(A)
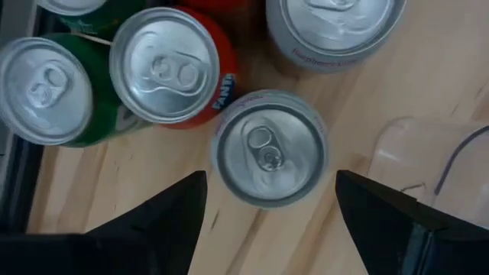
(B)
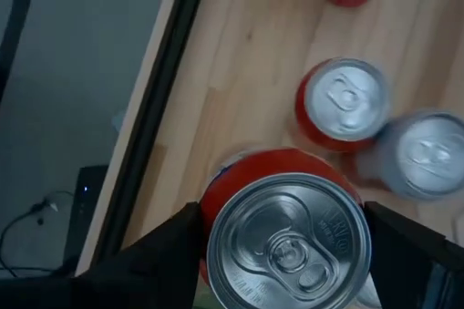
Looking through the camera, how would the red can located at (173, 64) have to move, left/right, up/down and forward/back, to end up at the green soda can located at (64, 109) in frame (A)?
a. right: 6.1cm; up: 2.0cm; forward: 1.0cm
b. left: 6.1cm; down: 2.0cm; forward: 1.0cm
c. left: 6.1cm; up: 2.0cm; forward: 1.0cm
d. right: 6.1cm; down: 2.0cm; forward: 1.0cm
b
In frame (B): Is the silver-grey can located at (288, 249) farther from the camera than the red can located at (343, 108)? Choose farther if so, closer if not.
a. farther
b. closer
b
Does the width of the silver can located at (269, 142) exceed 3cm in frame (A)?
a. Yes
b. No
a
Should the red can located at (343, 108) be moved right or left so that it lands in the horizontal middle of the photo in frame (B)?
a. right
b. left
b
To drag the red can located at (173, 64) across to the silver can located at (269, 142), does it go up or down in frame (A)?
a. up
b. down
b
